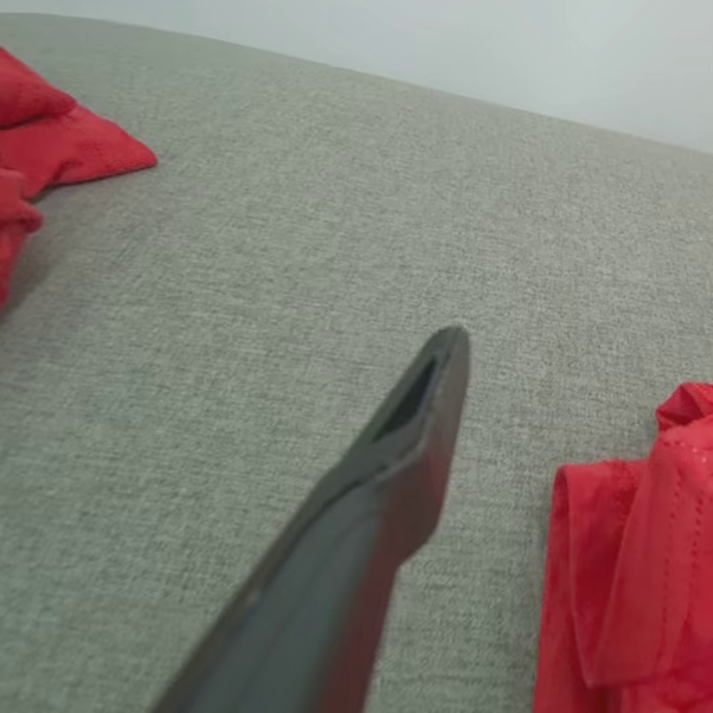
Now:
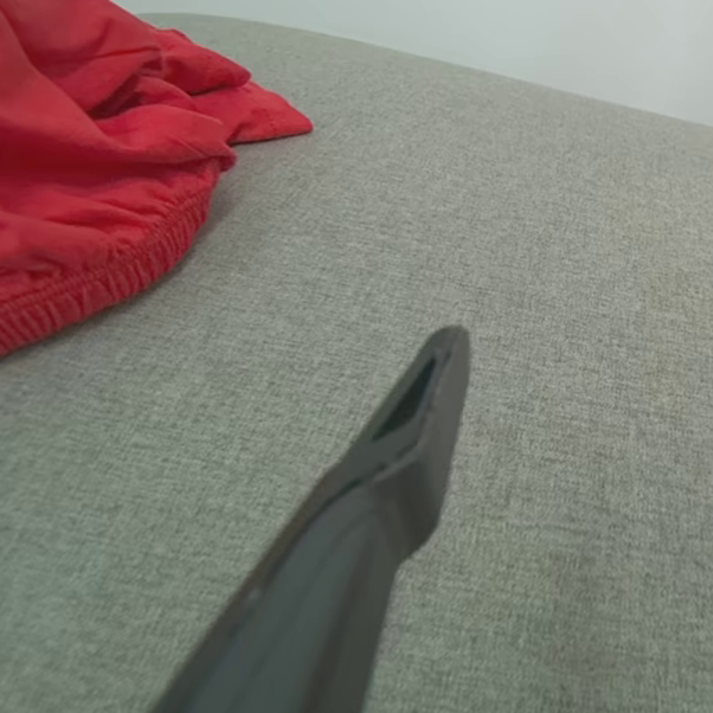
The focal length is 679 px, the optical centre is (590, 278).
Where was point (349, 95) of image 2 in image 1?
[211, 114]
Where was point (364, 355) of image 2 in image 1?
[206, 464]
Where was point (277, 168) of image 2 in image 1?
[109, 216]
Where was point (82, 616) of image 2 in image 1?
out of view
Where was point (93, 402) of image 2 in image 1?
out of view
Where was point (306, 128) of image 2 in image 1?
[149, 162]
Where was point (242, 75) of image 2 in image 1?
[65, 103]
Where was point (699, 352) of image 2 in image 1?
[612, 425]
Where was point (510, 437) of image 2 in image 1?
hidden
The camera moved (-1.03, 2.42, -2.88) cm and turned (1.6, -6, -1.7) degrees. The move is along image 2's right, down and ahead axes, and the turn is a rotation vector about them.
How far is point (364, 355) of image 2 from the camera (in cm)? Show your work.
Same point in image 1: (206, 464)
Lens distortion: small
Without the rotation = (206, 464) rotated by (-1.6, 6, 1.7) degrees = (287, 464)
Shift in y = 464 - 355 = 109 px
Pixels from centre = 464 - 278 = 186 px
Depth = (focal length · move down - pixels from centre · move ahead) / shift = (679 · 2.42 - 186 · (-2.88)) / 109 = (1643.18 - (-535.68)) / 109 = 2178.86 / 109 = 20.0 cm
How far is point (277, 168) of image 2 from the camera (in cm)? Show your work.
Same point in image 1: (109, 216)
Lens distortion: too large to triangulate
Depth ≈ 26.1 cm
